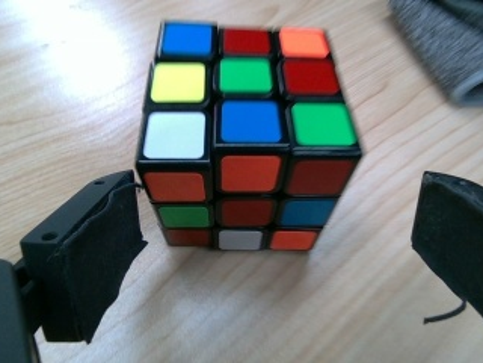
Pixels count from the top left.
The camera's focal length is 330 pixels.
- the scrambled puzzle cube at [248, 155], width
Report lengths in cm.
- 5.2 centimetres
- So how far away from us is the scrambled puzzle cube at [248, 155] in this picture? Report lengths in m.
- 0.082 metres
